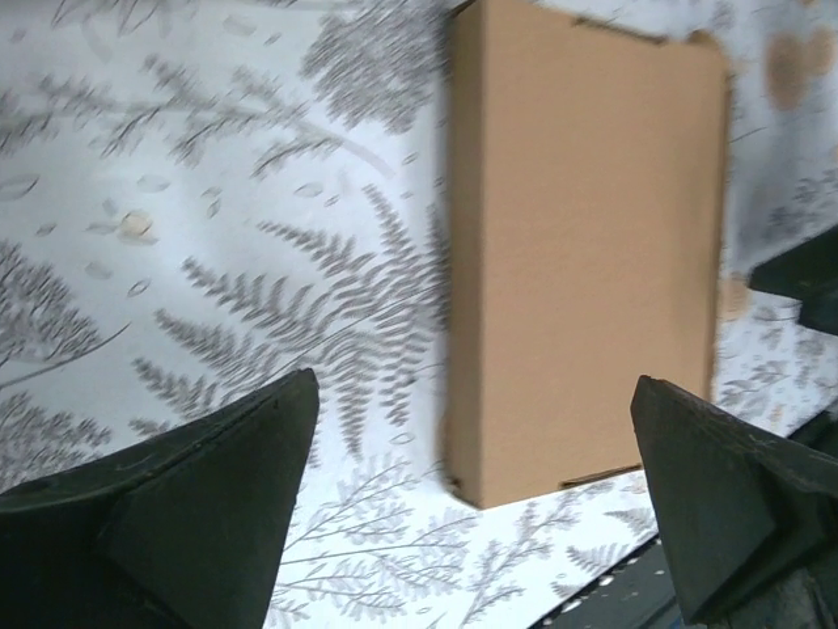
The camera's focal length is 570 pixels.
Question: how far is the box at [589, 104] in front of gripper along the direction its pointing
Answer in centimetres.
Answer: 13.6 centimetres forward.

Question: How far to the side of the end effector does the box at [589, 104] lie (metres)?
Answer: I'd say 0.046 metres right.

